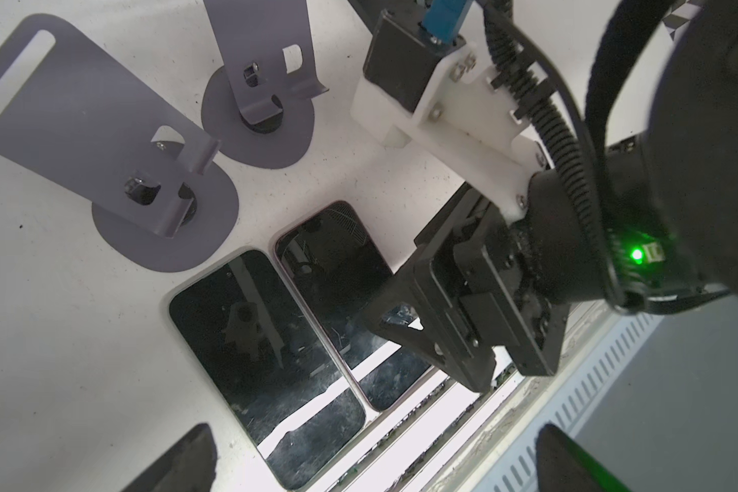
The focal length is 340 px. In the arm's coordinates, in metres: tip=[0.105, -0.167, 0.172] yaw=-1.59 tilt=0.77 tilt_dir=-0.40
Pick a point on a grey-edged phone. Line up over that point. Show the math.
Grey-edged phone: pixel (265, 363)
Spot straight below the gripper: (283, 370)
Gap right in the picture ≈ -0.012 m
Gap up in the picture ≈ 0.005 m
Picture right, in the arm's axes = (cos(yaw), sin(yaw)) = (cos(-1.59), sin(-1.59)) = (-0.019, -1.000)
Picture up, in the arm's axes = (-sin(yaw), cos(yaw)) = (1.000, -0.019)
Move = gap right × picture right + gap up × picture up = -0.012 × (-0.019, -1.000) + 0.005 × (1.000, -0.019) = (0.005, 0.012) m
Goal = tip + move = (0.105, -0.167) + (0.005, 0.012) = (0.110, -0.155) m
Distance to move = √(0.005² + 0.012²) = 0.013 m
Lined up before moving (within 0.02 m)? 0.013 < 0.02, so yes
